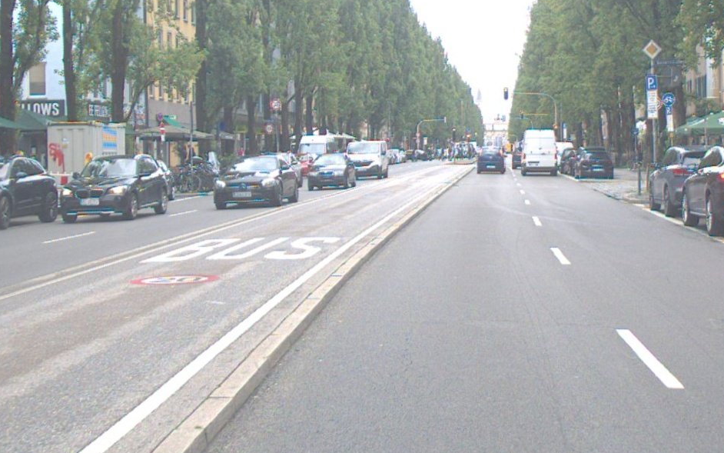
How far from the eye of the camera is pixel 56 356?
29.4ft

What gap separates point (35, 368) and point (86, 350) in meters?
0.62

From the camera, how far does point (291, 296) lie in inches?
482

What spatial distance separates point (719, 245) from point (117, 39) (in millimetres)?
40817

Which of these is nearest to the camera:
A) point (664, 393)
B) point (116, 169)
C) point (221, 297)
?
point (664, 393)

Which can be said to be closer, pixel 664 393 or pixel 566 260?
pixel 664 393

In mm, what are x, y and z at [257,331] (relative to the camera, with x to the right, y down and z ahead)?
(-824, 789, 9965)

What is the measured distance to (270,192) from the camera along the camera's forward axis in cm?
3524

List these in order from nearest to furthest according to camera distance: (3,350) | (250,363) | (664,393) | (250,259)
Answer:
(664,393) < (250,363) < (3,350) < (250,259)

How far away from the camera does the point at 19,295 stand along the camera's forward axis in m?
13.2

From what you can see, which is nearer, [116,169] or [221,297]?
[221,297]

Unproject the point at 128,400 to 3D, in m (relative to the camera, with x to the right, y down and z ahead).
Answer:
(-1.34, 0.95, 7.37)

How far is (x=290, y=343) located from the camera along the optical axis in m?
9.59

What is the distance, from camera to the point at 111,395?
7586 mm

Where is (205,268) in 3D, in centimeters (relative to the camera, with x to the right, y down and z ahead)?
(-193, 48, 1567)

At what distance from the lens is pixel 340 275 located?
1434 cm

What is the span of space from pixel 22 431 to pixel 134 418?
0.57 meters

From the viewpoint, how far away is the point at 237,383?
777cm

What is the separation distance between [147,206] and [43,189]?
8.35ft

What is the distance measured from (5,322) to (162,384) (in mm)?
3656

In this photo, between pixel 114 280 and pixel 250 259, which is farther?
pixel 250 259

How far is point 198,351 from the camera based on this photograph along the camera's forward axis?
9.12 meters

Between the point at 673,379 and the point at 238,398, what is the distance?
3023 mm
